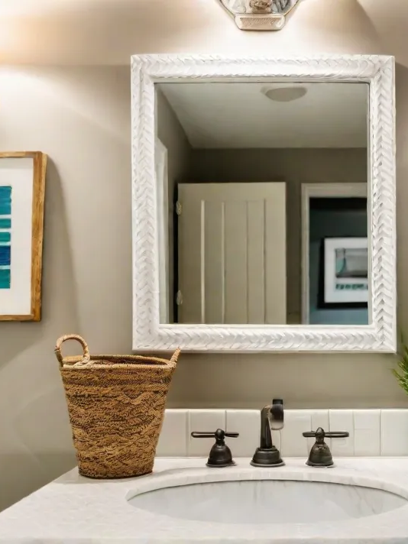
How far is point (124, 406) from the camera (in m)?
1.293
